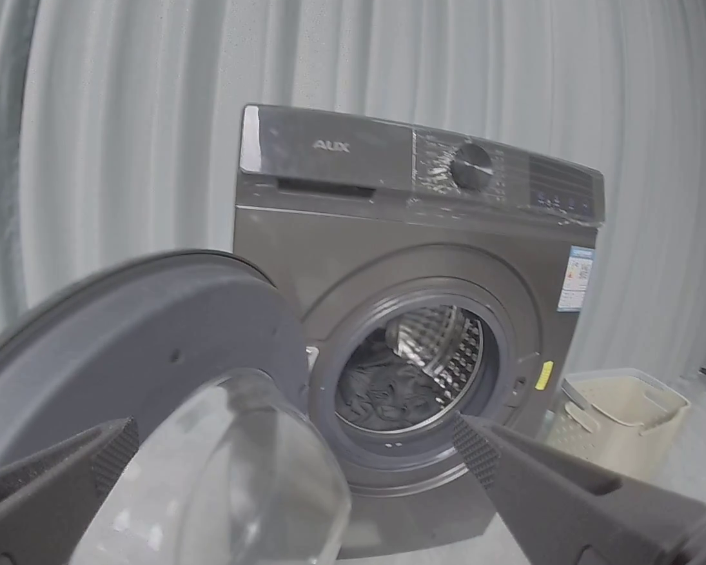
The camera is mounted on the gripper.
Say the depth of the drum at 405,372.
68.6 cm
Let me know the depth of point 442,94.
86.5 cm
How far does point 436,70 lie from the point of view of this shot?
82.4 cm
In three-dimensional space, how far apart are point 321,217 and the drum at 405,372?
41.6 cm
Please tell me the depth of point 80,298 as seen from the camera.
12.2 cm
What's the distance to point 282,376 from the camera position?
32.9 cm
